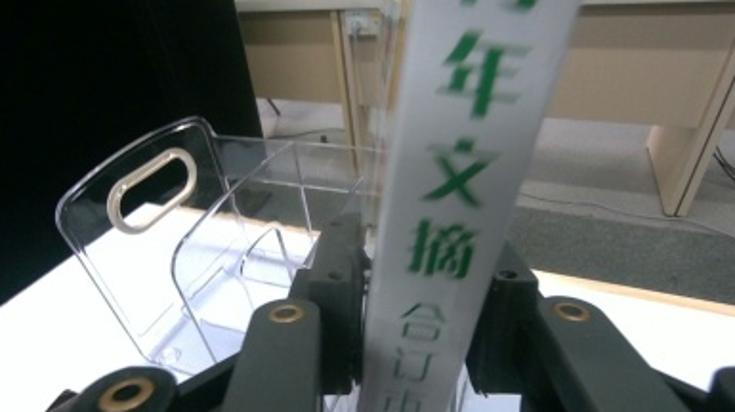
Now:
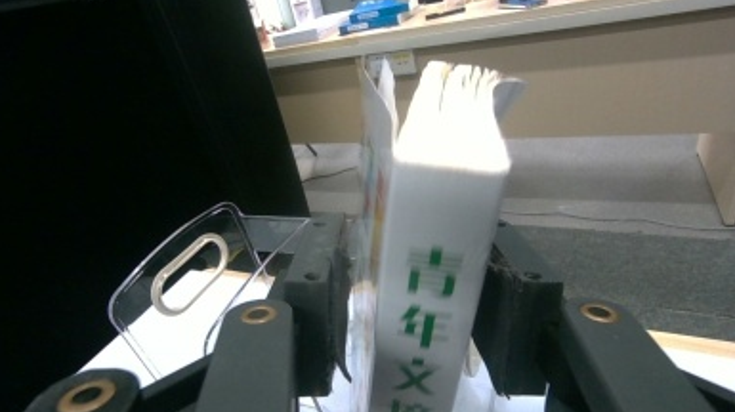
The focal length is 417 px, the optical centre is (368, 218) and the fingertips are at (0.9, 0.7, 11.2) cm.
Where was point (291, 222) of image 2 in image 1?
[262, 147]
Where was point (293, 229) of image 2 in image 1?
[265, 156]
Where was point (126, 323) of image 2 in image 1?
[82, 242]
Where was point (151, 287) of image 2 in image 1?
[107, 200]
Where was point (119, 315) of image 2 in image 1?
[70, 228]
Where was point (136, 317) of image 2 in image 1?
[93, 238]
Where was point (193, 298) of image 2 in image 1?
[157, 217]
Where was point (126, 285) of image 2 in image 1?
[80, 192]
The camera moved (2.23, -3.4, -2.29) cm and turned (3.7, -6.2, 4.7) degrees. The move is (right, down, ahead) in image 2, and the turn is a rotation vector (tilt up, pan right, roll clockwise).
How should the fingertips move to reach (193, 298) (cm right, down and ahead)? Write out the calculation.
In image 1: (157, 217)
Lens distortion: small
With the camera's turn undone = (157, 217) rotated by (-3.7, 6.2, -4.7) degrees = (212, 258)
Parallax in y = 258 - 298 = -40 px
Pixels from centre = 258 - 218 = 40 px
Depth = (focal length * move down - pixels from centre * move ahead) / parallax = (417 * (-3.4) - 40 * (-2.29)) / (-40) = (-1417.8 - (-91.6)) / (-40) = -1326.2 / (-40) = 33.2 cm
Right of the camera = (x - centre x) * depth / focal length = (193 - 368) * 33.2 / 417 = -13.9 cm
Down from the camera = (y - centre y) * depth / focal length = (298 - 218) * 33.2 / 417 = 6.4 cm
From the fingertips = (right, down, depth) - fingertips = (-13.9, 6.4, 33.2) - (0.9, 0.7, 11.2) = (-14.8, 5.7, 22.0) cm
Between the fingers? no
